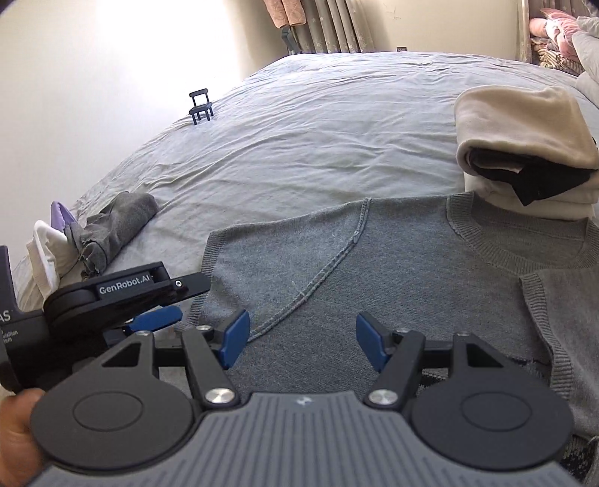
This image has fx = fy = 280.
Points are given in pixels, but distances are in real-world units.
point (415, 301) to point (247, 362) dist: 142 mm
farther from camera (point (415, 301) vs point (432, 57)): point (432, 57)
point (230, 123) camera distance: 696 mm
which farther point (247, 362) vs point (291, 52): point (291, 52)
